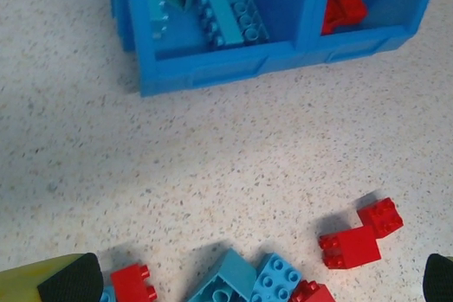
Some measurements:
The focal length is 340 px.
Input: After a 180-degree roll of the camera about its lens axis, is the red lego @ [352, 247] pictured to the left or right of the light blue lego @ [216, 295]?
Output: left
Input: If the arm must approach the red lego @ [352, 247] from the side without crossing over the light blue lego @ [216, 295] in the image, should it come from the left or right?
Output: right
